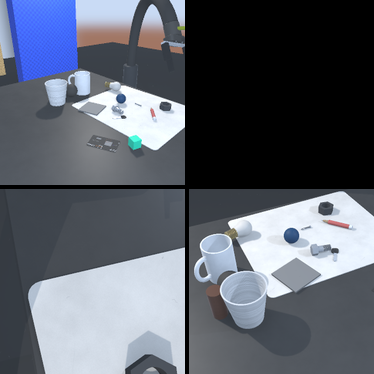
The picture puts the surface at (149,196) at a depth of 294 mm.
Measured from the camera, the surface at (9,356) is 965 mm away.
The camera sees the surface at (82,268) at a depth of 267 mm.
The surface at (0,200) is at a depth of 1095 mm.
